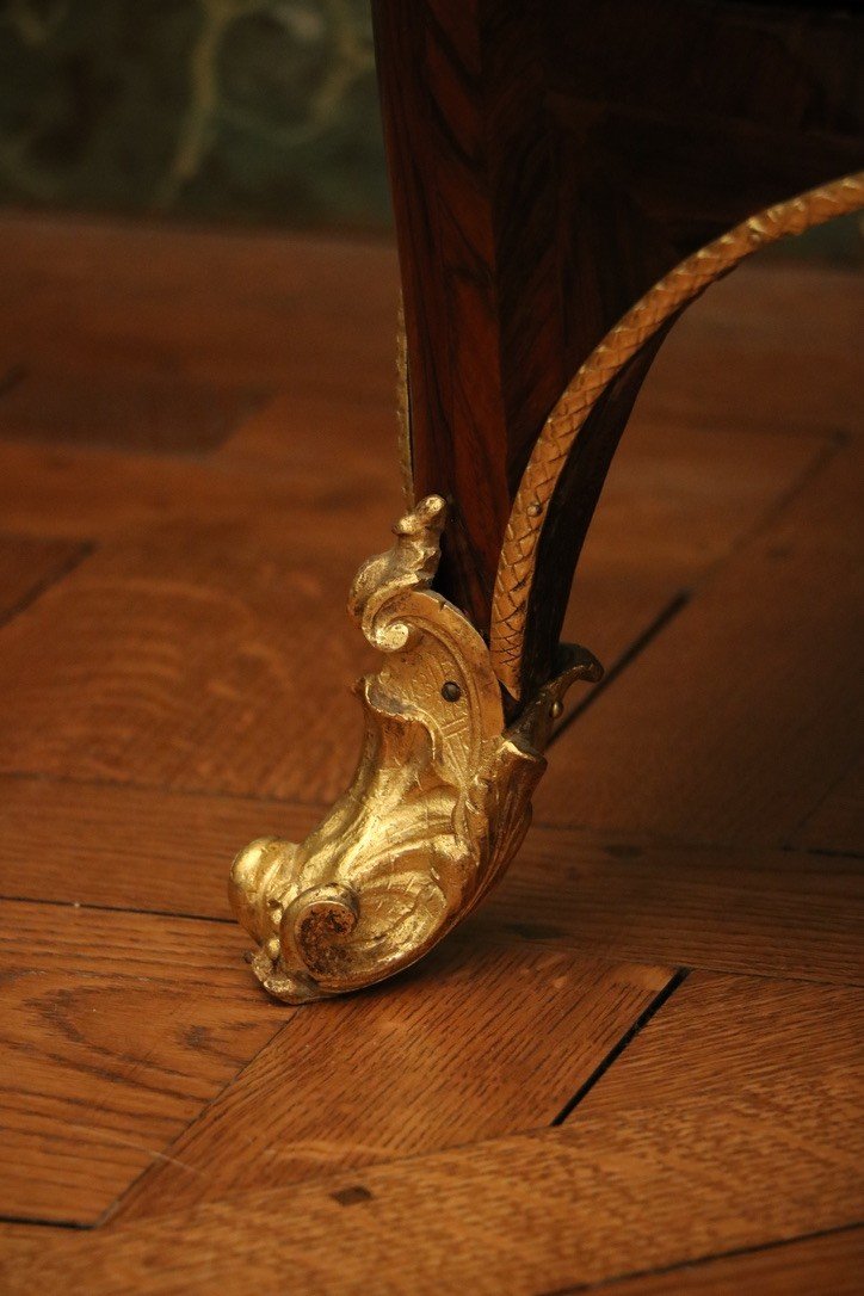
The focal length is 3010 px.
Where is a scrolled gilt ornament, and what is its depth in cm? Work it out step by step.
Pixel: (405, 791)
Endpoints: (322, 997), (443, 503)
Span in the image = √((443 − 322)² + (997 − 503)²) = 509 px
Physical span ≈ 12.0 cm
Distance = focal length × physical span ÷ span in the image = 3010 × 12.0 ÷ 509 = 71.0 cm
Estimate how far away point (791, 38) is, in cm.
61.4
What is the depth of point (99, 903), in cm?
77.3
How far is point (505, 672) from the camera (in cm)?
69.9
